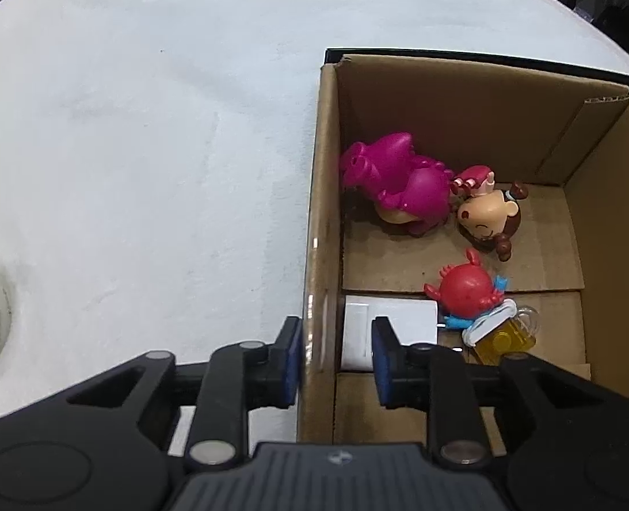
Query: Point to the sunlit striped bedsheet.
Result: No sunlit striped bedsheet visible
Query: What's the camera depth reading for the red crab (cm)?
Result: Approximately 19.1 centimeters
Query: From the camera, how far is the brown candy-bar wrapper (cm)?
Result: Can't see any brown candy-bar wrapper
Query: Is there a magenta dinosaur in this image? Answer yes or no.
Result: Yes
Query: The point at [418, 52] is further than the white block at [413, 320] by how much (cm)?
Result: Approximately 4.4 centimeters
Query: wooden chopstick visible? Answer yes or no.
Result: No
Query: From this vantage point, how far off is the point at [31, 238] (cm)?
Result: Approximately 24.9 centimeters
